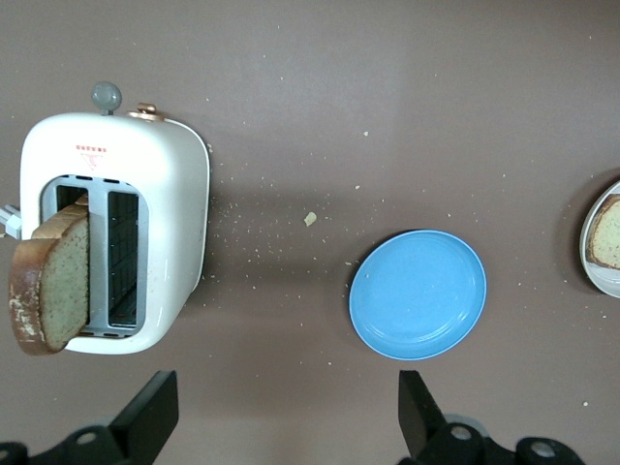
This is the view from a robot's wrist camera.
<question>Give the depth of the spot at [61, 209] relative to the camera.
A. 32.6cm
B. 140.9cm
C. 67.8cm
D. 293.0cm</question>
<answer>A</answer>
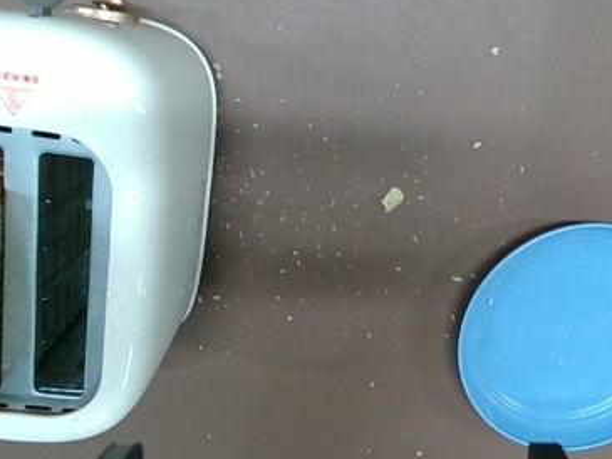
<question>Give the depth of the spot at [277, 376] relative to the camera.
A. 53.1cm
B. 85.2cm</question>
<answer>A</answer>
